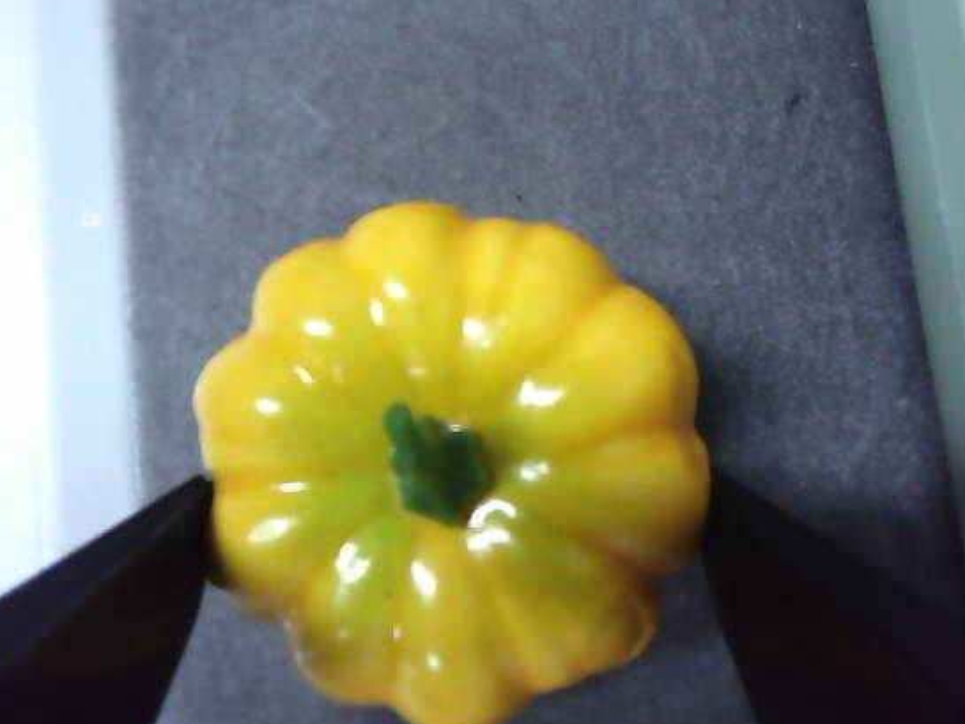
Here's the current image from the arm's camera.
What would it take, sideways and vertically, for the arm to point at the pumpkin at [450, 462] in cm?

0.1 cm left, 1.7 cm up

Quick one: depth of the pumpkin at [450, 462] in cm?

10.1 cm

